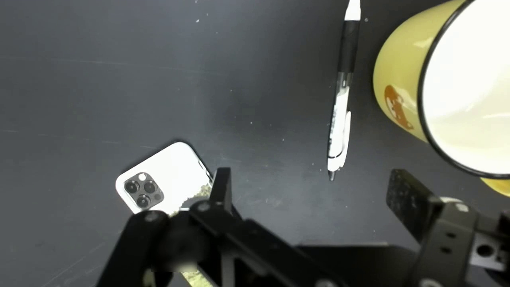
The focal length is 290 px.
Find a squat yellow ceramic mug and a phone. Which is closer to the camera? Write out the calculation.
Squat yellow ceramic mug: at (441, 72), depth ≈ 13.4 cm
Phone: at (167, 179), depth ≈ 24.5 cm
Compare the depths: 13.4 < 24.5
Closer: squat yellow ceramic mug
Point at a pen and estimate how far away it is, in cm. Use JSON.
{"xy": [340, 118], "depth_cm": 22.3}
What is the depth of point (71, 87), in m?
0.232
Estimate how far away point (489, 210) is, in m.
0.248
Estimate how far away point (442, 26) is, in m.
0.130
